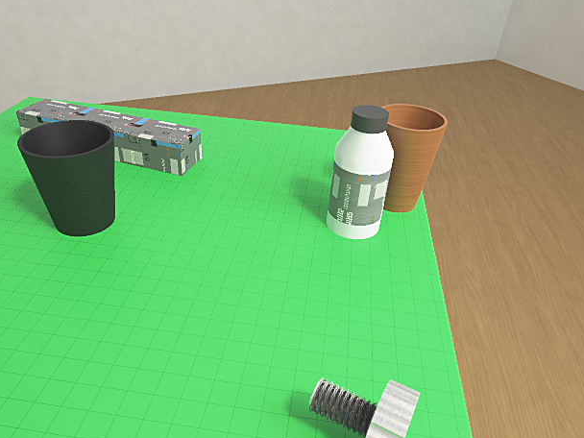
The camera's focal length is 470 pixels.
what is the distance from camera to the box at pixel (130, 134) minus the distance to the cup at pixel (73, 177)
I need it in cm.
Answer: Estimated 13 centimetres.
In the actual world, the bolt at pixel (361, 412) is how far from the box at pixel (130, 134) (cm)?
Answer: About 38 centimetres, straight-line.
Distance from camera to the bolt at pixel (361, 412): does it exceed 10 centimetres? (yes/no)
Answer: yes
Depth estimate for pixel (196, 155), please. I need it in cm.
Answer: Around 53 centimetres.
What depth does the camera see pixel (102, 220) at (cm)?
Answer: Estimated at 41 centimetres.
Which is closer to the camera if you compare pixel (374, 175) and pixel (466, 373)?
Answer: That would be pixel (374, 175).
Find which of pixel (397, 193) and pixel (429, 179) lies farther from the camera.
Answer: It's pixel (429, 179).
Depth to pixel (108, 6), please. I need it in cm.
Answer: Roughly 248 centimetres from the viewpoint.
